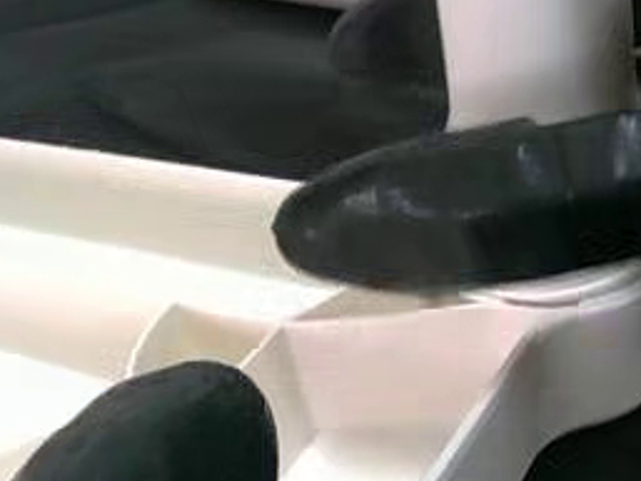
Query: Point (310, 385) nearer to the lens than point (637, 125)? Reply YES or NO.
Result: NO
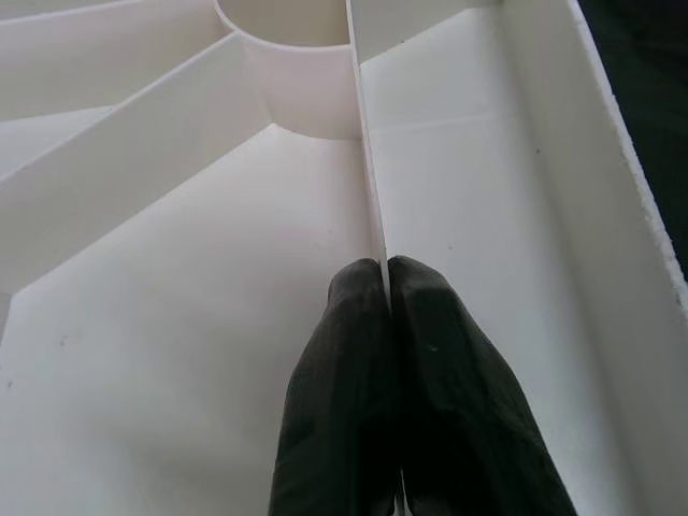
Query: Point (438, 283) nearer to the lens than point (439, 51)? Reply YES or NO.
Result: YES
